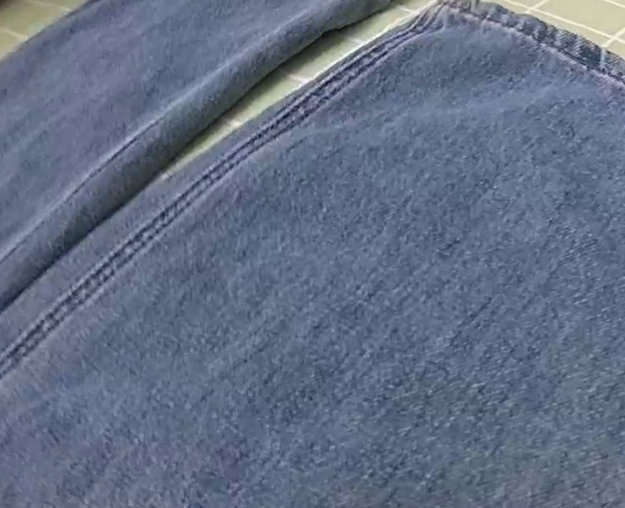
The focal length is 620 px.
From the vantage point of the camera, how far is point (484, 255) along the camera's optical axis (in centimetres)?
19.1

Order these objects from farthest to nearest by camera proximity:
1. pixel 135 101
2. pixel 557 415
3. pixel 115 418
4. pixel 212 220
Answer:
pixel 135 101 → pixel 212 220 → pixel 115 418 → pixel 557 415

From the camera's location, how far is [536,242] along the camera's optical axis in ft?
0.63

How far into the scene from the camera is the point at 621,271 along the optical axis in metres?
0.18

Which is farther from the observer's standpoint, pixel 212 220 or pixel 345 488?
pixel 212 220

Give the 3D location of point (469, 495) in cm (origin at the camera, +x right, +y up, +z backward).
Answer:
(3.8, -6.0, -14.2)

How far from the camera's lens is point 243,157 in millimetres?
249

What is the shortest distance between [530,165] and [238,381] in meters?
0.13

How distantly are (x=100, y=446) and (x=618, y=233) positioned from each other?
0.587 ft

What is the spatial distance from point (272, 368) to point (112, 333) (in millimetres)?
65

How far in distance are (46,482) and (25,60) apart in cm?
31.3

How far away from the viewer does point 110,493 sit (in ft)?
0.54

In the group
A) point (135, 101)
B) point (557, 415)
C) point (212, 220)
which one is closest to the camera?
point (557, 415)

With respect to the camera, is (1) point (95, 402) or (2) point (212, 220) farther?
(2) point (212, 220)

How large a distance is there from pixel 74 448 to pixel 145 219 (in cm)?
9.4

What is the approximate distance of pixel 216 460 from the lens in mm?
165

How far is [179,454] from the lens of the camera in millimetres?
169

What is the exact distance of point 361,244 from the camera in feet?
0.67

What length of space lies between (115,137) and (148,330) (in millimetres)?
124

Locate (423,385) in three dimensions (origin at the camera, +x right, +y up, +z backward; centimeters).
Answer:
(3.1, -3.6, -16.6)

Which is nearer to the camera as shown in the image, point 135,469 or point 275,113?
point 135,469

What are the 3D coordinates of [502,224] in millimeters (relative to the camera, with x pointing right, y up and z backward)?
(62, 11, -198)

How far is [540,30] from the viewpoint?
259 millimetres
